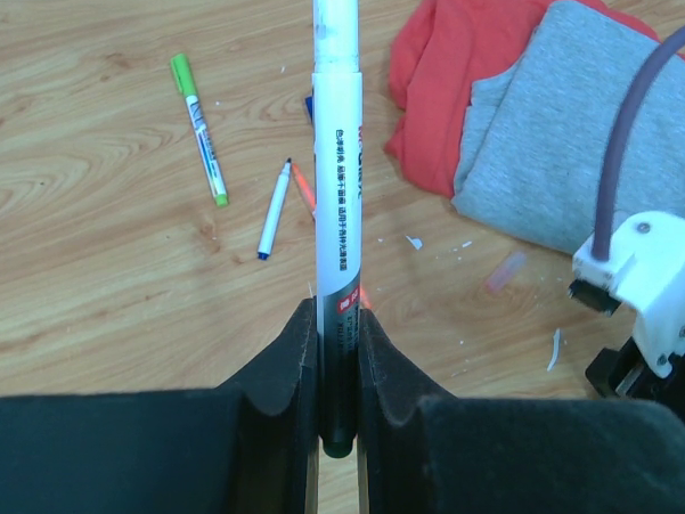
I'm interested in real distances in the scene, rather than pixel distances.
**Could you work out the distance between the spot at pixel (391, 5) and the spot at pixel (479, 133)? Tell me briefly.**
approx 157 mm

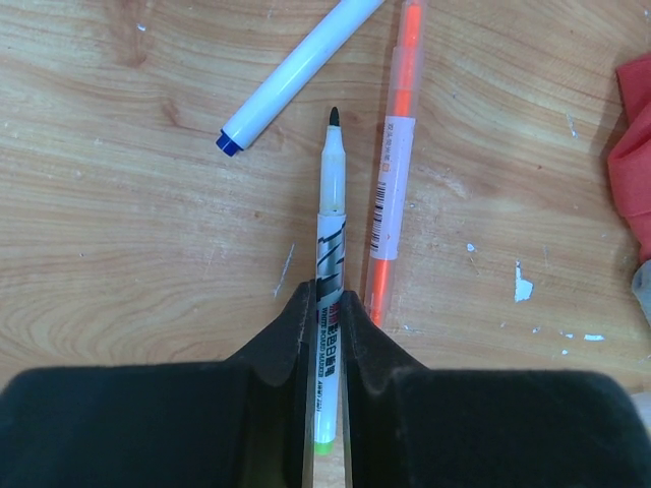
**Could you work out the distance between the spot at pixel (191, 220) and the spot at pixel (584, 115)? Tell me briefly.**
approx 144 mm

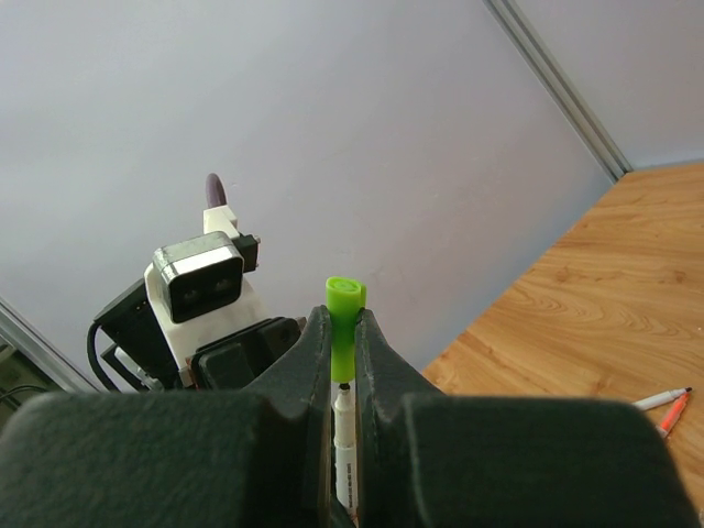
**Could you work out the distance between the spot at pixel (528, 289) and the spot at pixel (63, 482)? Tell me briefly.**
approx 785 mm

